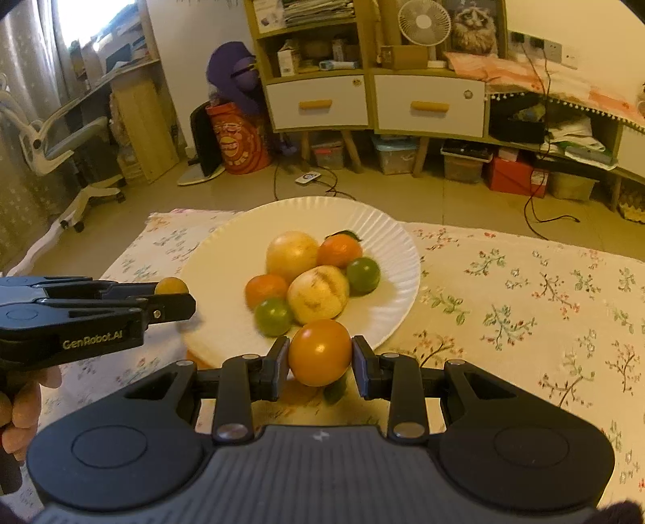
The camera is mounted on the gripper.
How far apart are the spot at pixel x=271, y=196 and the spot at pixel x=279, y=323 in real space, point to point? Roughly 93.0 centimetres.
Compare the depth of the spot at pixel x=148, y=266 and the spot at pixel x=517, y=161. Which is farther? Farther: the spot at pixel x=517, y=161
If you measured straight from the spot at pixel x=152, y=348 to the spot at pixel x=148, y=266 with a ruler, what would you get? Approximately 13.4 centimetres.
